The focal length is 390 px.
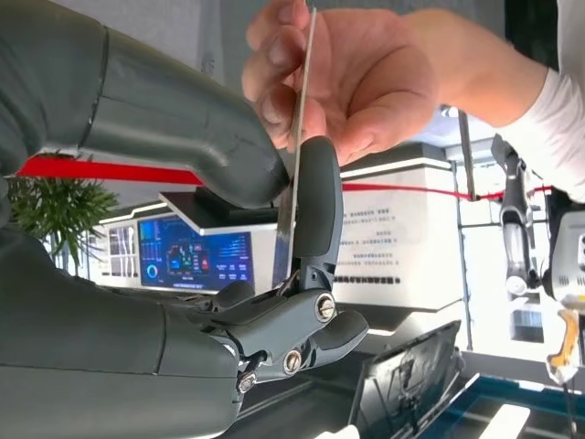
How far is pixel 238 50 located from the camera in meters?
1.348

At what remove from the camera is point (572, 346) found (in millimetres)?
1362

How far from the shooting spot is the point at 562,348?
1371mm

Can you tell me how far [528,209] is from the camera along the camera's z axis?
5.207 ft
